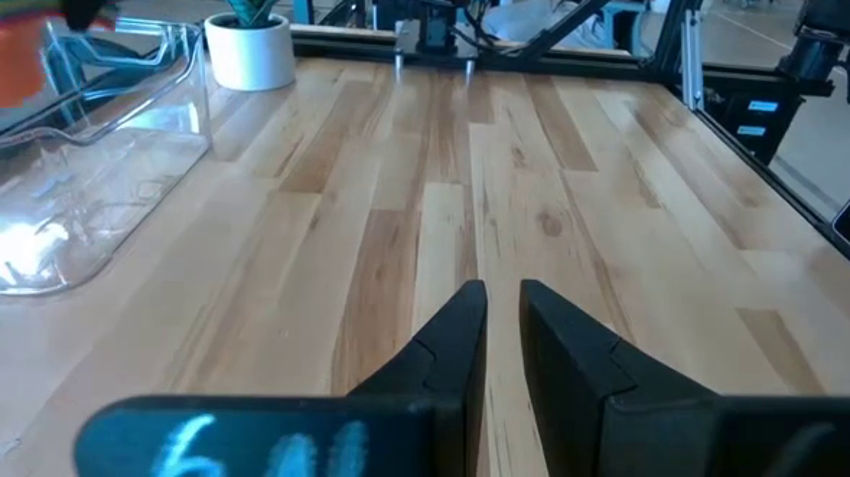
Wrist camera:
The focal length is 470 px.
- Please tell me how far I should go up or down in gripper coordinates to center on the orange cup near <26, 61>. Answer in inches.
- Up: 2.0 in
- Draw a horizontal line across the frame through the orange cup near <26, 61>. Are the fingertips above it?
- No
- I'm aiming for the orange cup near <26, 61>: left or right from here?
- Left
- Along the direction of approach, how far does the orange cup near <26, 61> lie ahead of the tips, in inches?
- 8.5 in
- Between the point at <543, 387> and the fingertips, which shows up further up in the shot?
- The fingertips
